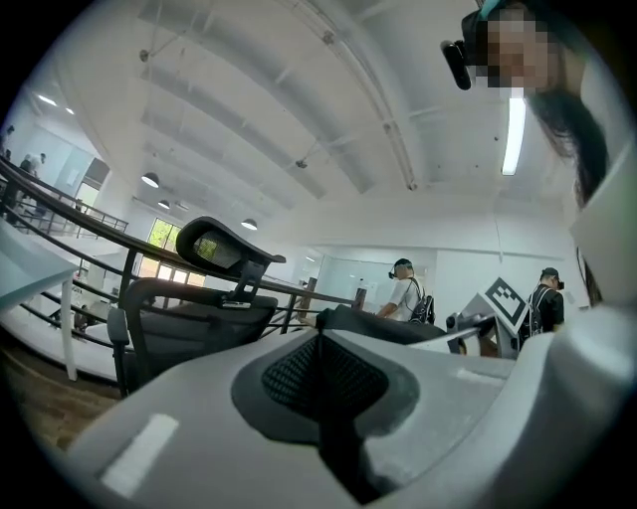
Prompt: Roughly how far is the point at (416, 188) from the garment near (383, 327) in the actual scene? Write numbers in words.
Response: Eleven feet.

Prompt: Farther one, the point at (404, 200) or the garment near (383, 327)?
Response: The point at (404, 200).

Prompt: Please identify which of the point at (449, 313) and the point at (409, 286) is nearest the camera.
Response: The point at (409, 286).

Prompt: depth check: the point at (416, 188) vs the point at (194, 211), which is farther
Response: The point at (194, 211).

Prompt: The point at (235, 201) — depth? Write numbers in words.
Response: Sixteen feet.

